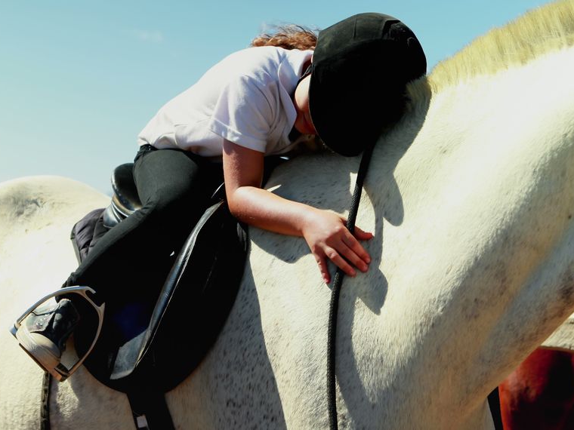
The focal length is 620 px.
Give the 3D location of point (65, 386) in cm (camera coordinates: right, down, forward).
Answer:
(-69, 54, 191)

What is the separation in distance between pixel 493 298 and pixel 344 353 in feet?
1.14

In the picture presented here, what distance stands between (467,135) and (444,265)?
0.31 meters

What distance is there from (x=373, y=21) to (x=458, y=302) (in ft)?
2.43

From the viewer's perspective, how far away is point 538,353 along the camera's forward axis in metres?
2.81

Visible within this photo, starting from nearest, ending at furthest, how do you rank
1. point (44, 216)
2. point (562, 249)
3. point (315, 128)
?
point (562, 249) < point (315, 128) < point (44, 216)

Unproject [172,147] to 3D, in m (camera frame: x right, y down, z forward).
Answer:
(-0.37, -0.22, 1.97)

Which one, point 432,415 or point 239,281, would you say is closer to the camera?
point 432,415

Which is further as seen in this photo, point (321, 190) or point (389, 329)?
point (321, 190)

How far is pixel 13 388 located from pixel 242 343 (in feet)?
3.33

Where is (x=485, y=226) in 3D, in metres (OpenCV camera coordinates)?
(0.41, 0.02, 1.32)

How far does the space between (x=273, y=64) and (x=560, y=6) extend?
2.45 feet

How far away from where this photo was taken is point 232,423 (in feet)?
5.19

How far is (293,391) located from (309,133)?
28.6 inches

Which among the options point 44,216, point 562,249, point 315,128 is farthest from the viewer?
point 44,216

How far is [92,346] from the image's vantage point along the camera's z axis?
176 cm

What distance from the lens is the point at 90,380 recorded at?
6.10ft

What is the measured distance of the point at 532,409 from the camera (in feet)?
9.13

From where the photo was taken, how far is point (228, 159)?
170 cm

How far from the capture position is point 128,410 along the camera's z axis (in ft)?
5.77

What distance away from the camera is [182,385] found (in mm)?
1690

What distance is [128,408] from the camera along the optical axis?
1.76 m

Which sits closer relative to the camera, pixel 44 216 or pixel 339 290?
pixel 339 290
